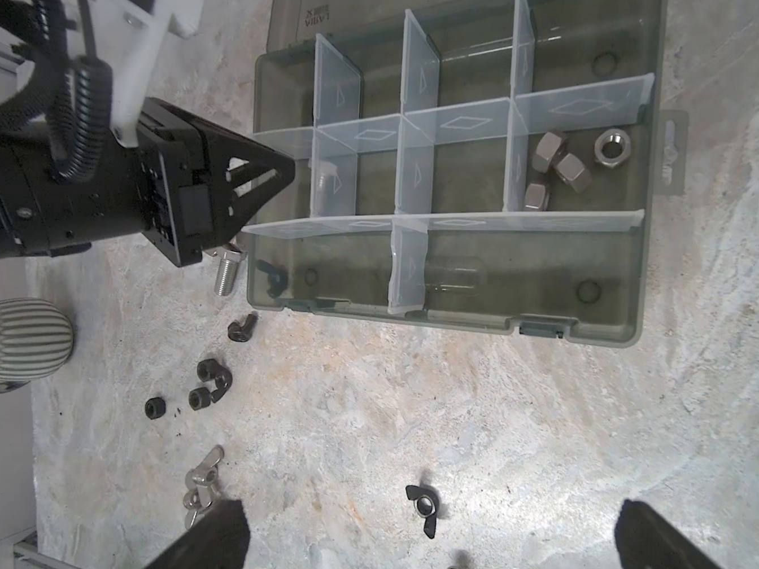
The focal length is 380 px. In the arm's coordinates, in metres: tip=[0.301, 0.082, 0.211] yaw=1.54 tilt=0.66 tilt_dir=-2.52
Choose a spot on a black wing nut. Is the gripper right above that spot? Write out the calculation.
Black wing nut: at (423, 507)
Going straight down, the gripper lands at: (543, 390)
Error right in the image ≈ -0.096 m
Error up in the image ≈ -0.094 m
Image right, in the arm's axes = (cos(yaw), sin(yaw)) = (cos(1.54), sin(1.54)) = (0.031, 1.000)
Image up, in the arm's axes = (-sin(yaw), cos(yaw)) = (-1.000, 0.031)
Move = error right * image right + error up * image up = -0.096 * (0.031, 1.000) + (-0.094) * (-1.000, 0.031) = (0.091, -0.099) m
Target = tip + move = (0.301, 0.082) + (0.091, -0.099) = (0.392, -0.017) m
Length of the move = sqrt(0.091^2 + (-0.099)^2) = 0.134 m
Lined up (within 0.02 m)? 0.134 >= 0.02, so no
